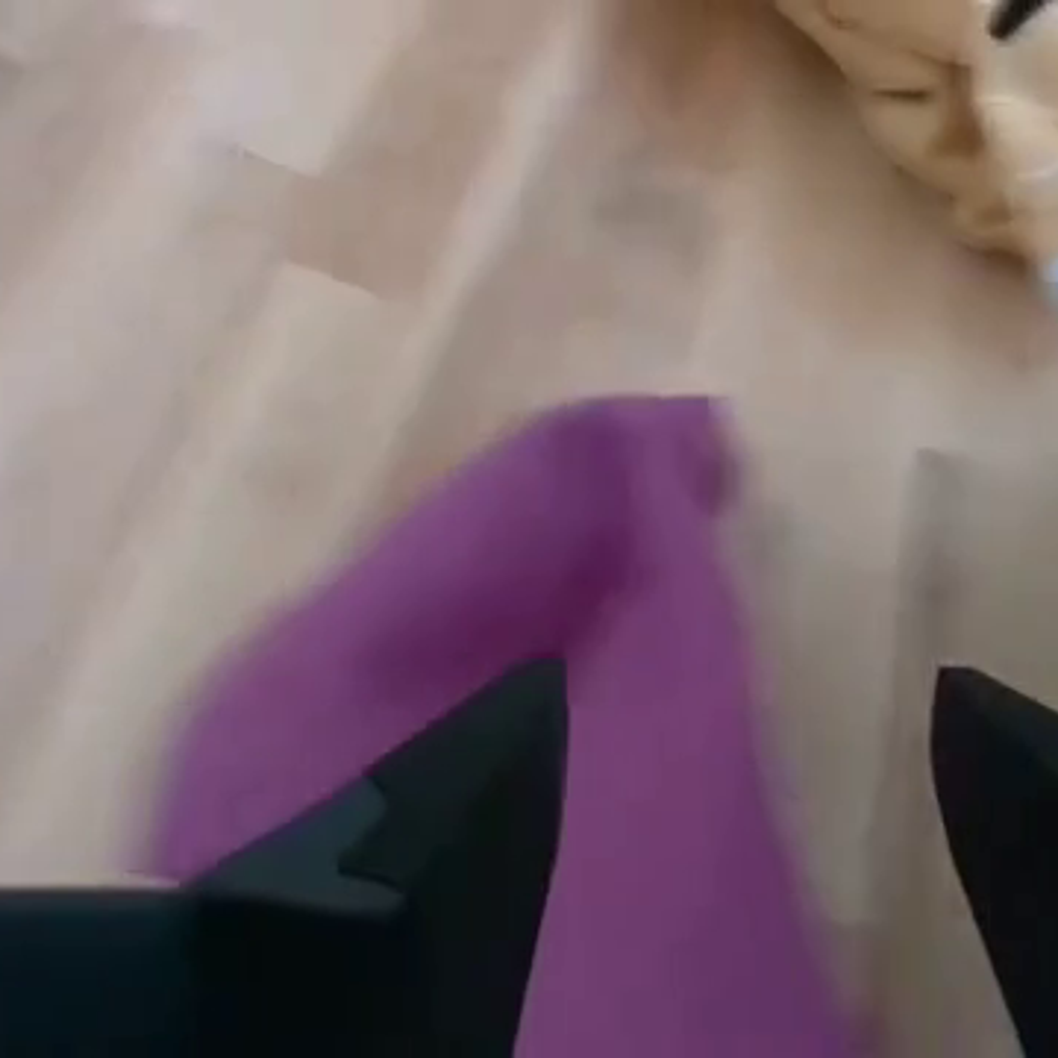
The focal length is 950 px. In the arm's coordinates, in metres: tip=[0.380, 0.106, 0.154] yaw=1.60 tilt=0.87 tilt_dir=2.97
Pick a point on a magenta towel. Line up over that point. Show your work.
Magenta towel: pixel (553, 559)
Going straight down, the gripper lands at: (563, 878)
Error right in the picture ≈ -0.010 m
Error up in the picture ≈ 0.083 m
Picture right, in the arm's axes = (cos(yaw), sin(yaw)) = (cos(1.60), sin(1.60)) = (-0.029, 1.000)
Picture up, in the arm's axes = (-sin(yaw), cos(yaw)) = (-1.000, -0.029)
Move = error right × picture right + error up × picture up = -0.010 × (-0.029, 1.000) + 0.083 × (-1.000, -0.029) = (-0.083, -0.012) m
New position = tip + move = (0.380, 0.106) + (-0.083, -0.012) = (0.297, 0.094) m
Length of the move = √((-0.083)² + (-0.012)²) = 0.084 m
Lined up already (within 0.02 m)? 0.084 ≥ 0.02, so no
